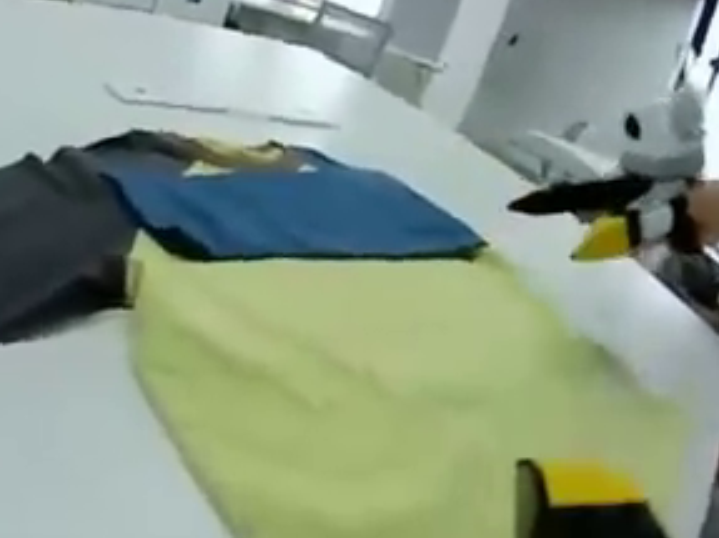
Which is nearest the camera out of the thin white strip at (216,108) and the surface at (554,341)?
the surface at (554,341)

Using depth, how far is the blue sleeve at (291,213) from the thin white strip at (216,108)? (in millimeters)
around 237 mm

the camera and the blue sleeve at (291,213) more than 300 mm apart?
yes

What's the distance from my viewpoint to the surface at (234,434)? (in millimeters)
around 189 mm

